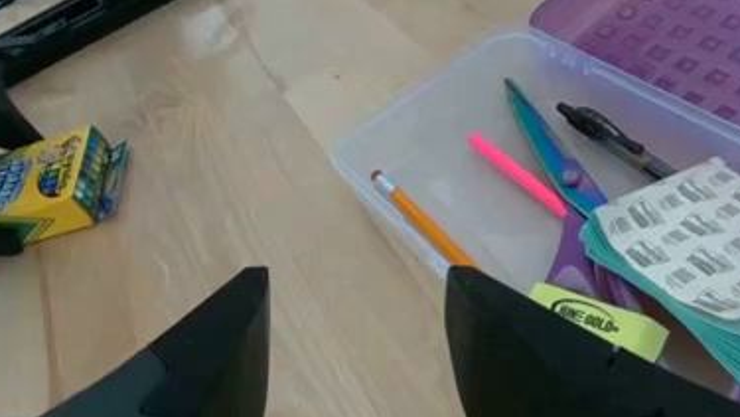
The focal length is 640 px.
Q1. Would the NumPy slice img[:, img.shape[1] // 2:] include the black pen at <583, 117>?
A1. Yes

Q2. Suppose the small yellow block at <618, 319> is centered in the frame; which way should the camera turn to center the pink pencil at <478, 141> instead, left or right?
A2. Left

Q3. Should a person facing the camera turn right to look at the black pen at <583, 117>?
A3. No

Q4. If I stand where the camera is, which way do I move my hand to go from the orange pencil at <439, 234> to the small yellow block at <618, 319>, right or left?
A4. Right

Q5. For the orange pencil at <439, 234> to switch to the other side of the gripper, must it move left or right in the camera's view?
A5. Left

